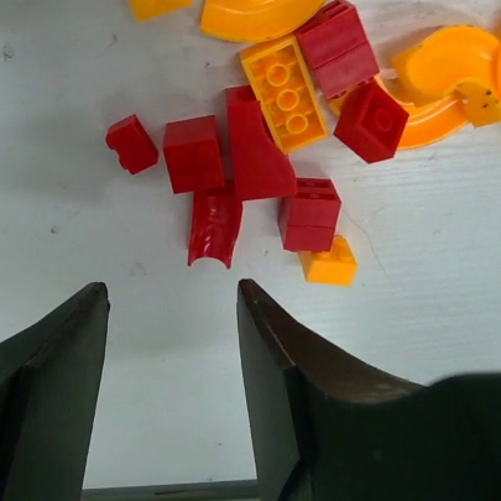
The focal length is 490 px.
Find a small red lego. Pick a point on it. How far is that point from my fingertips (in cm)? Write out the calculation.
Where the fingertips would meet: pixel (172, 290), depth ≈ 14.9 cm
Small red lego: pixel (128, 137), depth ≈ 15.2 cm
Ahead = object depth − fingertip depth = 15.2 − 14.9 = 0.3 cm
Right of the fingertips ≈ -1.4 cm
Down from the fingertips ≈ -4.7 cm
Straight-line distance = √(ahead² + right² + down²) = √(0.3² + (-1.4)² + (-4.7)²) = 4.9 cm
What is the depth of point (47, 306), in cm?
20.1
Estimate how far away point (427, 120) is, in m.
0.145
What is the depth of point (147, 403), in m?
0.236
